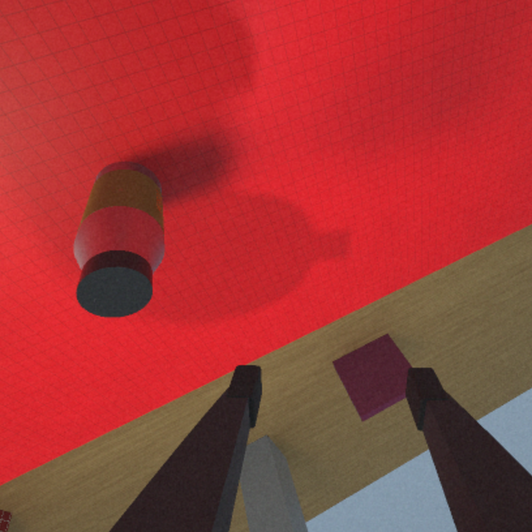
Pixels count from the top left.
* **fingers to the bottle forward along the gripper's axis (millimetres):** 30
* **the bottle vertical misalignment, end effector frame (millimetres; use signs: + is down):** -54
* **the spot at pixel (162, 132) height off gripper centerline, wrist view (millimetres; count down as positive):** -105
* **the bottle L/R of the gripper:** left
